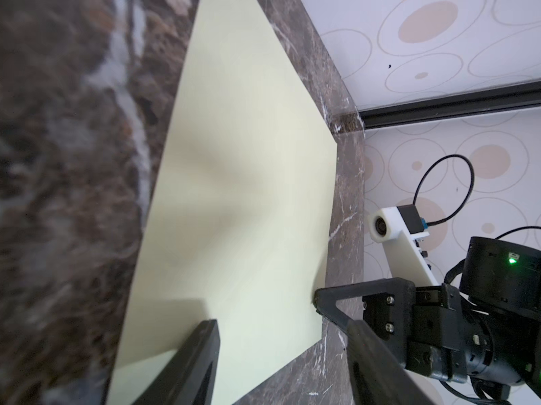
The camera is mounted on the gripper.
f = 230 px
Comparing pixel [269, 341] with pixel [444, 186], the nearer to the camera is pixel [269, 341].
The distance between the lens and pixel [350, 208] is 32.7 cm.
Measured point to point, pixel [158, 250] and pixel [350, 208] are 29.1 cm apart.
Straight-line distance, pixel [277, 200] to pixel [388, 295]: 13.8 cm.
The actual distance between pixel [269, 341] and pixel [150, 98] is close to 13.8 cm.
The z-distance from the camera to pixel [150, 98] is 7.8 cm.
